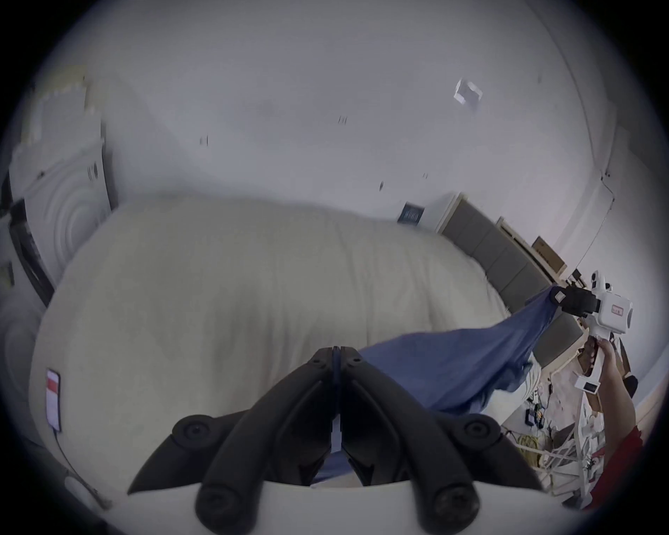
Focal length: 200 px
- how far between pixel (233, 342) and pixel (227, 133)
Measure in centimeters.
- 90.0 cm.
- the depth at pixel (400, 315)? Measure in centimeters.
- 60.8 cm.
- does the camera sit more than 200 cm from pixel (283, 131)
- No.
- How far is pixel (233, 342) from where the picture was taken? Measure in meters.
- 0.394 m.
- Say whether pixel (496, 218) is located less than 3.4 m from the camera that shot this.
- Yes.
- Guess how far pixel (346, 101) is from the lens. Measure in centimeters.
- 73.5 cm.
